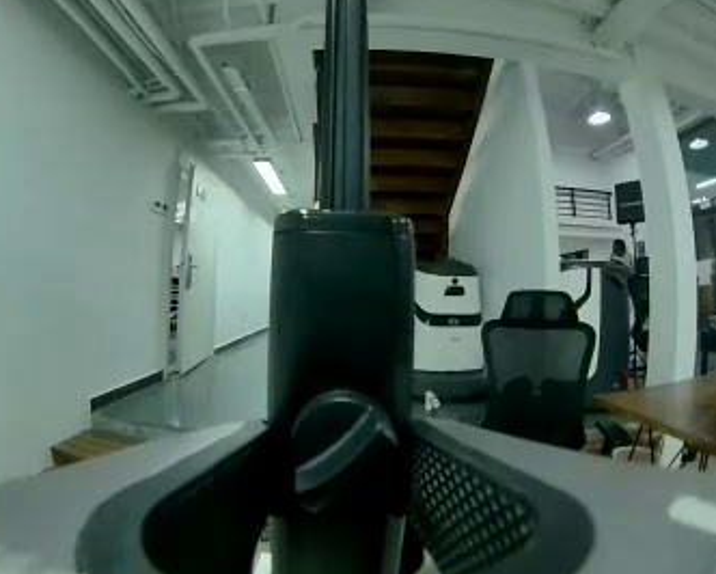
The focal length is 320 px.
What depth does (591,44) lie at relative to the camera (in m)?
1.563

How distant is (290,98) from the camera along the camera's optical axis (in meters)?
2.228

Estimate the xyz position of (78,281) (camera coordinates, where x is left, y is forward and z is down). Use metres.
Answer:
(1.647, 1.540, 0.005)

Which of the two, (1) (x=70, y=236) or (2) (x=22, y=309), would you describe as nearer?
(2) (x=22, y=309)

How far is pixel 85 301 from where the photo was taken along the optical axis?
1600 millimetres

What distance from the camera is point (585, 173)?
4.696 meters

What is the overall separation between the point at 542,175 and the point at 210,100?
8.140 ft

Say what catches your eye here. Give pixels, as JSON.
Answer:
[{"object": "round knob", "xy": [341, 458]}]

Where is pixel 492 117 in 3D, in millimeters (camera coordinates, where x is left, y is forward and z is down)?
(-1053, 2219, -1262)

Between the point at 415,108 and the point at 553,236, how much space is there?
135.9 cm

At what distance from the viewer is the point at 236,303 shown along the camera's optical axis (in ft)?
13.877

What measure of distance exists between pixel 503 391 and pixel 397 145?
2.080 meters

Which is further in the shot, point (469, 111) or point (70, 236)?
point (469, 111)

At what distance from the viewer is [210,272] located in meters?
3.351

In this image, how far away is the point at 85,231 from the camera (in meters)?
1.564

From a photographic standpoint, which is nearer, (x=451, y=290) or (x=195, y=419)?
(x=195, y=419)

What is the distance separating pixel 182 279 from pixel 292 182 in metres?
2.127

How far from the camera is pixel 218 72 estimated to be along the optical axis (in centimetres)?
179.8
